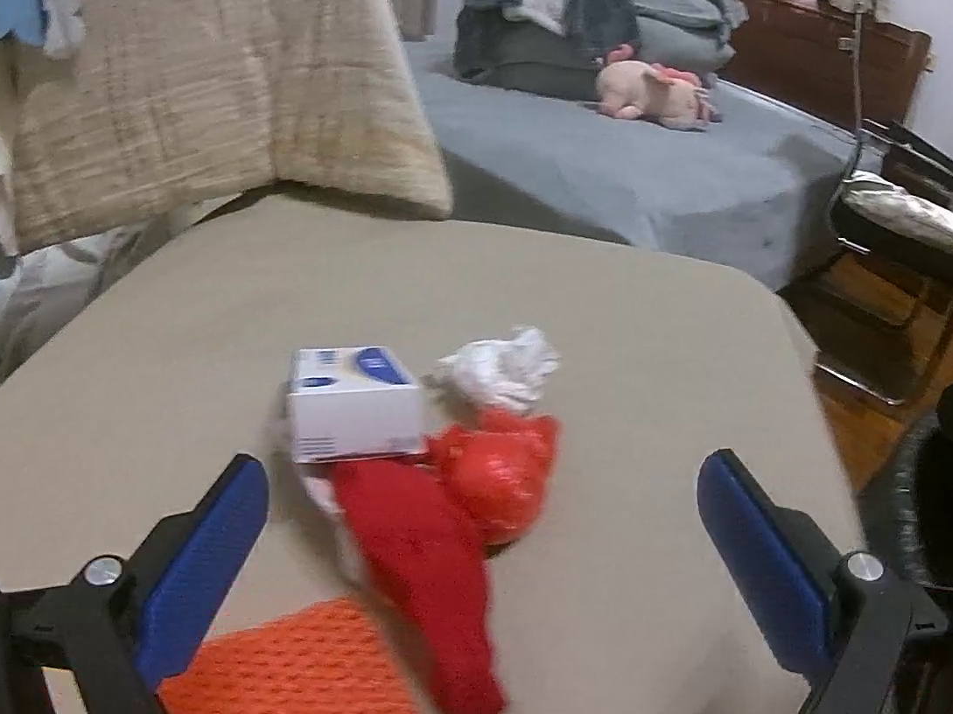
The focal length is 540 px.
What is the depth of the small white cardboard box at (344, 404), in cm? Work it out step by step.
Actual size ≈ 5.9 cm
Endpoints: (286, 409), (427, 399)
Size in pixels = sqrt((427 - 286)^2 + (409 - 399)^2) = 141 px
Depth = focal length * actual size / size in pixels = 540 * 5.9 / 141 = 22.6 cm
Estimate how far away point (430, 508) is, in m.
0.20
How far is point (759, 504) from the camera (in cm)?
8.6
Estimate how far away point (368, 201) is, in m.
0.54
